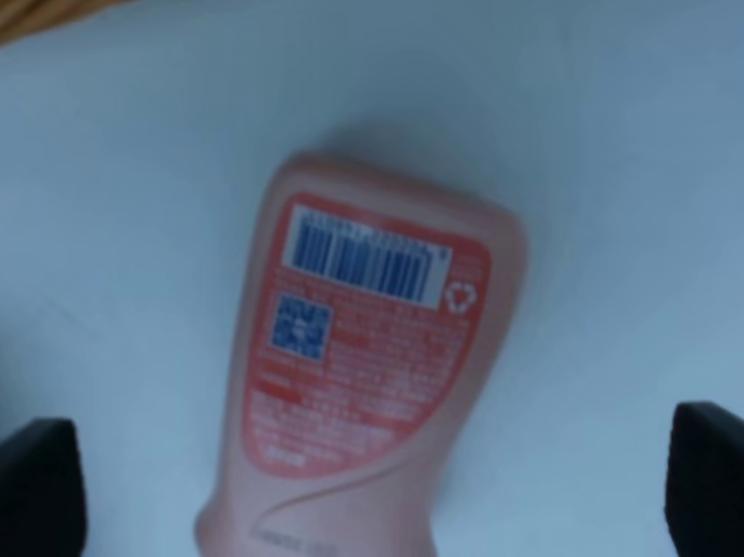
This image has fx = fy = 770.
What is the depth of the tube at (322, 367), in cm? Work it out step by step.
True size ≈ 5.3 cm
Edges: (233, 350), (476, 398)
Apparent size = √((476 - 233)² + (398 - 350)²) = 248 px
Depth = focal length × true size / apparent size = 770 × 5.3 / 248 = 16.5 cm
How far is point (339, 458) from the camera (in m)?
0.16
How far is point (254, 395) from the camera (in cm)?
16.2
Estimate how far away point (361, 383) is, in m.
0.16
